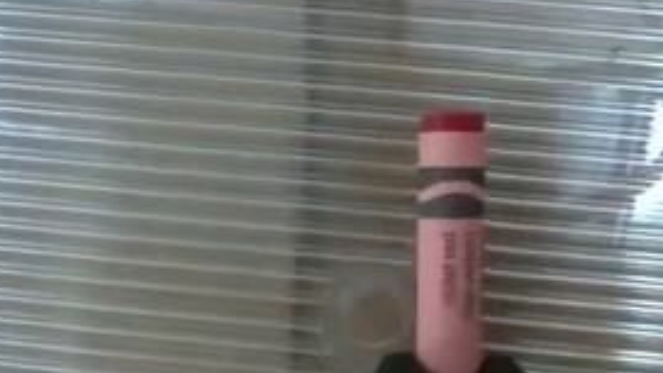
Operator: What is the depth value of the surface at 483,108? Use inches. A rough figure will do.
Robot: around 4 in
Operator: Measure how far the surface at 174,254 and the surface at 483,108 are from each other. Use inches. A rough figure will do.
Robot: around 2 in
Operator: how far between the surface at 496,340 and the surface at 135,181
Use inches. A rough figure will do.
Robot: around 2 in
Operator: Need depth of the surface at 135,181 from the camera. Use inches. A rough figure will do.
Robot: around 4 in
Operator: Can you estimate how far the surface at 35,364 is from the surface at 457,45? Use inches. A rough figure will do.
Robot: around 3 in
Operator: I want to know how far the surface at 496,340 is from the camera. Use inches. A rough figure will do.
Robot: around 4 in
